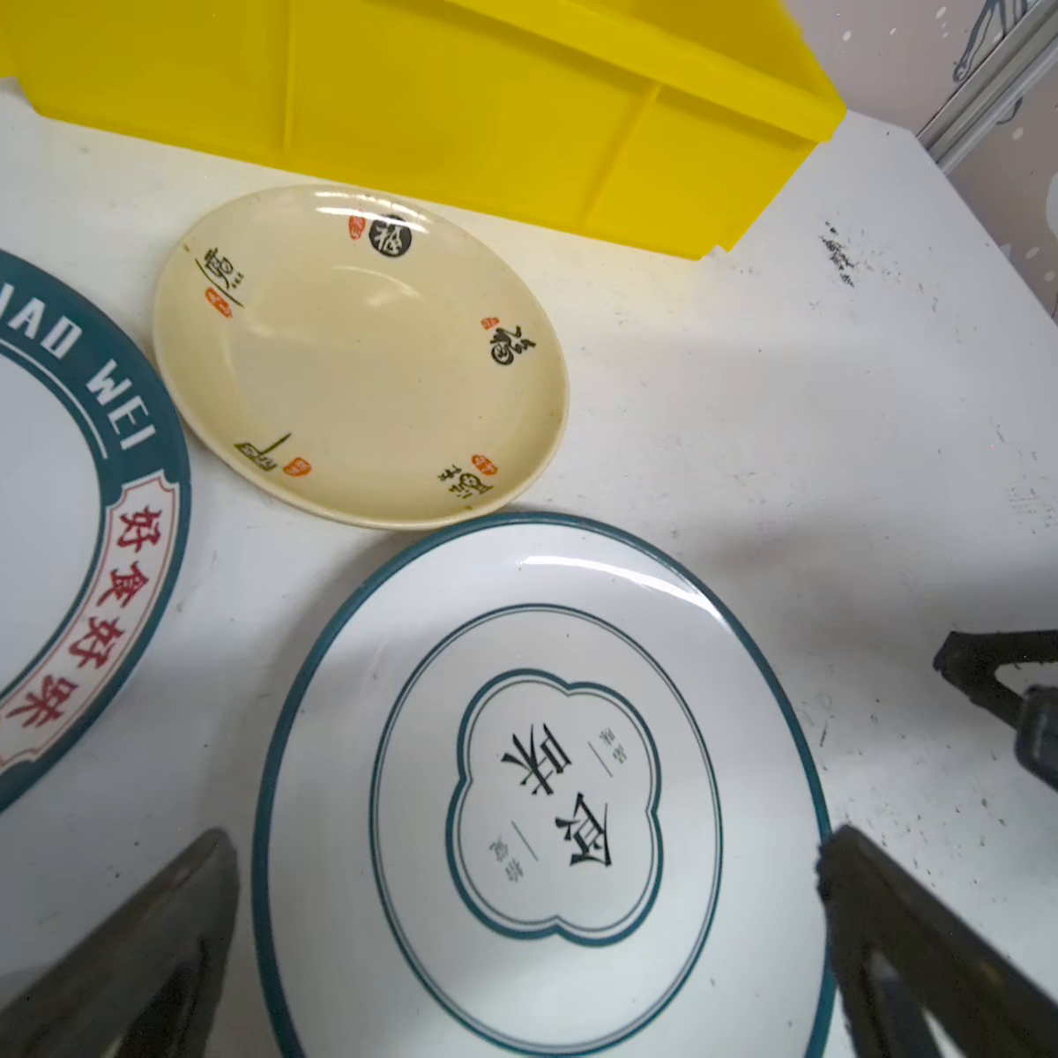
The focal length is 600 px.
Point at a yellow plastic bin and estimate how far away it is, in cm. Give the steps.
Position in the image: (608, 119)
Edge pixels: (108, 128), (834, 128)
Apparent span = 834 - 108 = 726 px
Physical span ≈ 32.7 cm
Depth = focal length · physical span / apparent span = 600 · 32.7 / 726 = 27.0 cm
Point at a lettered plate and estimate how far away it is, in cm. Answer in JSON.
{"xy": [543, 821], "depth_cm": 18.1}
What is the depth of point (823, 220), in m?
0.464
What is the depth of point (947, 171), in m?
0.687
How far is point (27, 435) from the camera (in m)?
0.174
